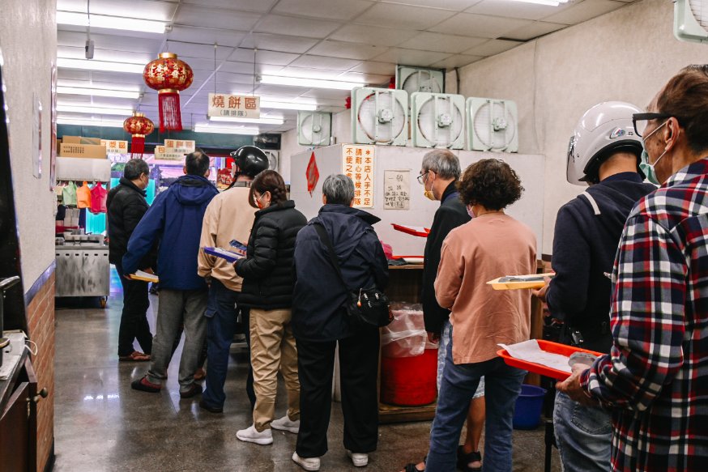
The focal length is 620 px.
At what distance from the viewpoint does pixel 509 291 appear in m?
2.75

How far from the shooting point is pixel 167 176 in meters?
18.4

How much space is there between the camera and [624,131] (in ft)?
6.97

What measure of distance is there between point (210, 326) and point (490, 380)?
2188 millimetres

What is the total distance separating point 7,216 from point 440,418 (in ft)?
6.64

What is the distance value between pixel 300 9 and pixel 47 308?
416 cm

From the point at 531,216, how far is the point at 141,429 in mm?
3953

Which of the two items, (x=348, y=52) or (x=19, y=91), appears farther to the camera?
(x=348, y=52)

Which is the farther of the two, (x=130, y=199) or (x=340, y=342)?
(x=130, y=199)

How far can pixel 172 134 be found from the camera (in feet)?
53.1

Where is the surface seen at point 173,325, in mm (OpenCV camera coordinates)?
(-1370, 683, 4707)

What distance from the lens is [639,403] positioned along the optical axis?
4.29 ft

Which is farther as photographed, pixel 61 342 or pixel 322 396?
pixel 61 342

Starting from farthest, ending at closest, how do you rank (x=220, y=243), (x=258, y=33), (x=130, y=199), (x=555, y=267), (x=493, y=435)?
(x=258, y=33) → (x=130, y=199) → (x=220, y=243) → (x=493, y=435) → (x=555, y=267)

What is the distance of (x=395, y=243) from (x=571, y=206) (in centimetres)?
326

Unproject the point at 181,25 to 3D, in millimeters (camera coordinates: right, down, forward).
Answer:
(-1929, -2350, 6910)

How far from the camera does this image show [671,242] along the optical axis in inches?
49.4

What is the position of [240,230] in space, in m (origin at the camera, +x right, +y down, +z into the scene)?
(-0.79, -0.04, 4.32)

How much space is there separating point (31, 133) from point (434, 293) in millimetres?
1973

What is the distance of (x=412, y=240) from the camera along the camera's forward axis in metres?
5.33

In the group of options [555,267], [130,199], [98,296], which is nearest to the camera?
[555,267]

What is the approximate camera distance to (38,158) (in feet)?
9.02

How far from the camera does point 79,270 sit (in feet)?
27.6
